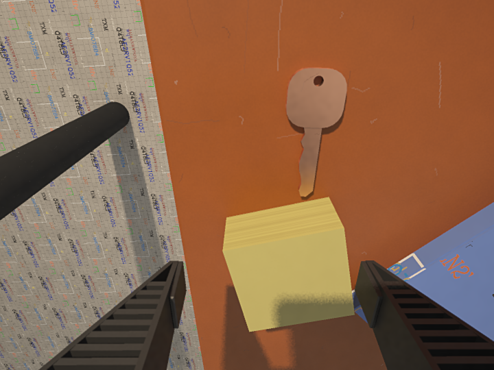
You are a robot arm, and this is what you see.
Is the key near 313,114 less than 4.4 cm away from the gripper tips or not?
no

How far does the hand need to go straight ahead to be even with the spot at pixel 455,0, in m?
about 0.043 m

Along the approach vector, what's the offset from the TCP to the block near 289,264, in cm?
about 1.5 cm

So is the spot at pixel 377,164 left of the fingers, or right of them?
right

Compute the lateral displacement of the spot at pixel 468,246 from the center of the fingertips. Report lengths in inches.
3.7 in to the right

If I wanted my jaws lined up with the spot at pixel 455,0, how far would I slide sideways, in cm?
6.7 cm to the right

